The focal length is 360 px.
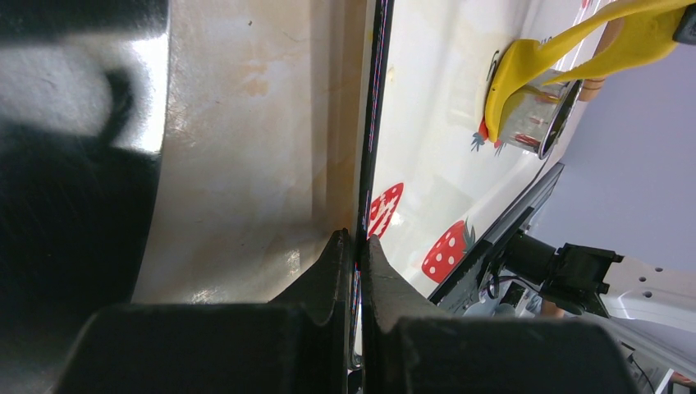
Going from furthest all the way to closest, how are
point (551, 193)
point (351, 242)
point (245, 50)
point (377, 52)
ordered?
point (551, 193), point (351, 242), point (377, 52), point (245, 50)

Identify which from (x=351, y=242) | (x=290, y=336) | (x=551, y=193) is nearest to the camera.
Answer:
(x=290, y=336)

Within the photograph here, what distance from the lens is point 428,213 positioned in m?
0.227

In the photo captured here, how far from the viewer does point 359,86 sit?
0.121 m

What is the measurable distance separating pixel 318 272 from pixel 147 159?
0.050 metres

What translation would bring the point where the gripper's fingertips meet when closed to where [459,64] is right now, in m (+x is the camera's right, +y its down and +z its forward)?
(0.051, -0.083, 0.021)

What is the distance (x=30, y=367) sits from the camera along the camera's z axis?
76mm

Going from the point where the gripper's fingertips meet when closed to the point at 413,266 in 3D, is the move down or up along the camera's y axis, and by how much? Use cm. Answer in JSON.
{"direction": "down", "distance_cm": 3.0}

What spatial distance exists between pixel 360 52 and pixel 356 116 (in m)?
0.022

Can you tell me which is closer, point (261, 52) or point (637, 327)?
point (261, 52)

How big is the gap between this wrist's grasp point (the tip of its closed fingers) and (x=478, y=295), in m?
0.439

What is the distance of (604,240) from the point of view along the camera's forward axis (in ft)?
2.444

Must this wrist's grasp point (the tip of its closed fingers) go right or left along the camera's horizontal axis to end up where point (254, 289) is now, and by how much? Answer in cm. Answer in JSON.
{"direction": "left", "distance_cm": 3.5}

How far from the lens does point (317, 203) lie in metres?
0.133

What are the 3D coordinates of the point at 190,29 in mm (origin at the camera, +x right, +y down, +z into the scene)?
(-34, -35, 73)

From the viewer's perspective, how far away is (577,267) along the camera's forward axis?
467 millimetres

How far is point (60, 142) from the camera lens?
0.063 m

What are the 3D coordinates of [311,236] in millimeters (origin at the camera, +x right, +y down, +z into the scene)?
(-17, 16, 139)

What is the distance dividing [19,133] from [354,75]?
0.087 meters

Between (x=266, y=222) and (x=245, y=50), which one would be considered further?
(x=266, y=222)

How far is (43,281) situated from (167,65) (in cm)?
5.0

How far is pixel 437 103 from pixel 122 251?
14.2 cm

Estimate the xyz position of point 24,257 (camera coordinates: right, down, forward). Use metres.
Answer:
(-0.062, 0.011, 0.066)

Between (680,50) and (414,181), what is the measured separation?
671 mm

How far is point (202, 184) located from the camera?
0.091 m

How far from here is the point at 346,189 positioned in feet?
0.463

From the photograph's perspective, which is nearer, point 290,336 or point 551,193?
point 290,336
